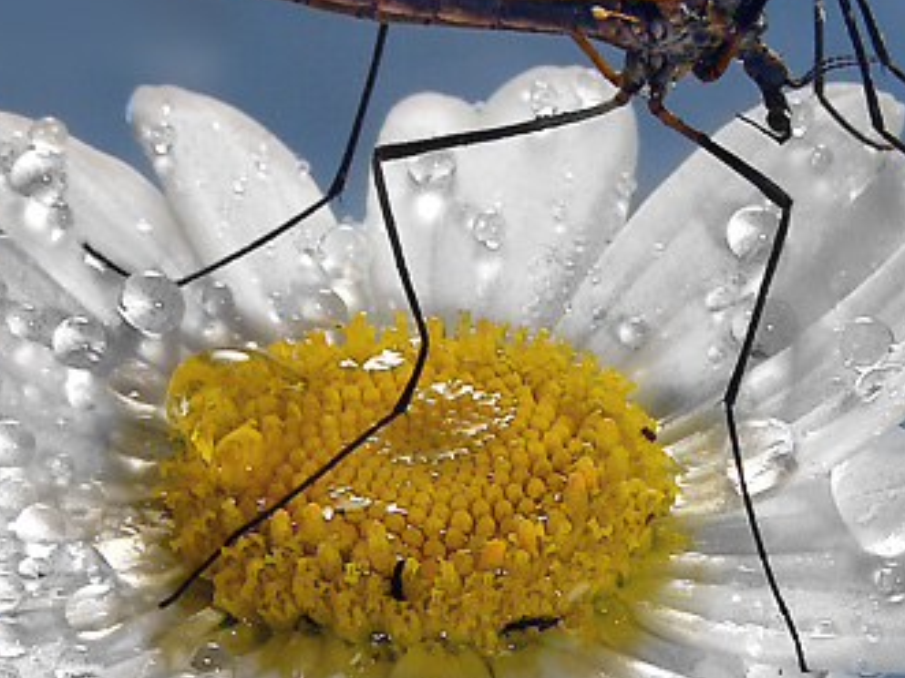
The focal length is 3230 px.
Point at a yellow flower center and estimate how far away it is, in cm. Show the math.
Position in the image: (419, 493)
Endpoints: (157, 477), (671, 498)
Span in pixels = sqrt((671 - 157)**2 + (498 - 477)**2) = 514 px
Physical span ~ 1.4 cm
Depth = focal length * physical span / span in pixels = 3230 * 1.4 / 514 = 8.8 cm
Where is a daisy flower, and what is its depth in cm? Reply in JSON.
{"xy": [425, 539], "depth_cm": 8.6}
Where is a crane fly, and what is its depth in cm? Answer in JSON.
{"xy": [578, 6], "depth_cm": 8.7}
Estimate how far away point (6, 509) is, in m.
0.092
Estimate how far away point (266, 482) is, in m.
0.089
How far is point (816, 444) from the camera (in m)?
0.091
